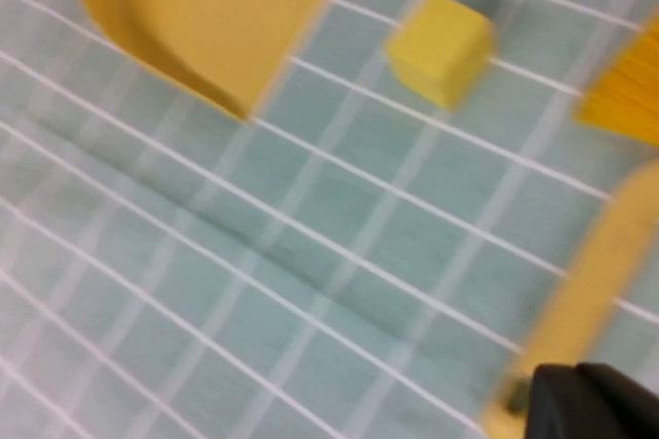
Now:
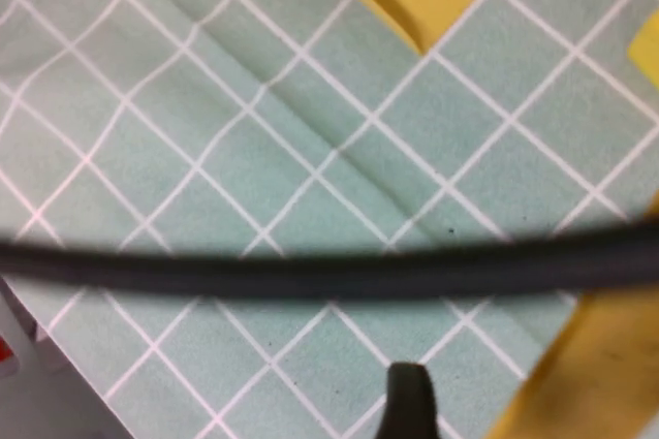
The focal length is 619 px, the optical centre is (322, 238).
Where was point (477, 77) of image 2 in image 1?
[289, 127]
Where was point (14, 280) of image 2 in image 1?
out of view
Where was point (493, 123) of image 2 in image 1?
[308, 159]
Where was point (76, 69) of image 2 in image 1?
out of view
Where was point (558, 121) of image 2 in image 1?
[357, 144]
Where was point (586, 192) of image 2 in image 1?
[392, 195]
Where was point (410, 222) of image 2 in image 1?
[259, 256]
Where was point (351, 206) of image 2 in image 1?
[210, 254]
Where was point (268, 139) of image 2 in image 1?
[136, 217]
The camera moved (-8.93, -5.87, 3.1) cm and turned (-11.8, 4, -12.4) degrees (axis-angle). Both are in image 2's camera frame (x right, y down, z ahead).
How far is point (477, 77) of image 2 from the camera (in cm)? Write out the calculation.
Match in image 1: (289, 127)
Lens distortion: small
With the camera's turn undone = (289, 127) rotated by (11.8, -4, 12.4) degrees = (283, -21)
Disparity in x = 283 − 477 = -194 px
Pixels from centre = 283 − 322 = -39 px
Depth = (focal length × move right − pixels from centre × move ahead) / disparity = (619 × (-8.93) − (-39) × 3.1) / (-194) = (-5527.67 − (-120.9)) / (-194) = -5406.77 / (-194) = 27.9 cm
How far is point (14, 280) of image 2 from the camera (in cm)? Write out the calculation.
Match in image 1: out of view, so can't triangulate
Depth ≈ 32.4 cm
